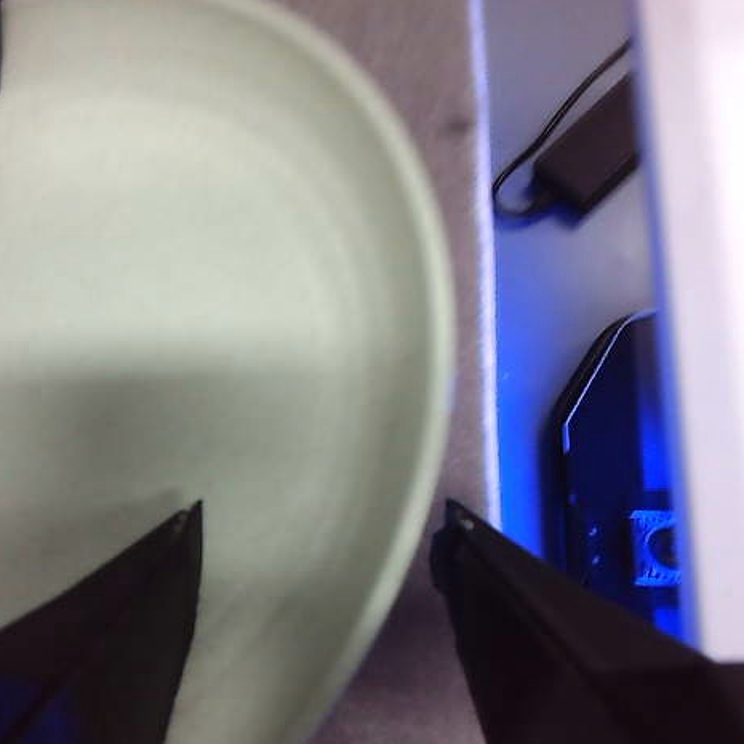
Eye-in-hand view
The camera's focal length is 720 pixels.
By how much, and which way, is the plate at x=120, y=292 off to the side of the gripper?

It comes to 0.06 metres to the left.

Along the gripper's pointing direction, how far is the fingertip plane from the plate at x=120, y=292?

About 0.10 metres, forward only.

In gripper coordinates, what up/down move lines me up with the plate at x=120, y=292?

It's 0.02 metres up in the gripper's frame.

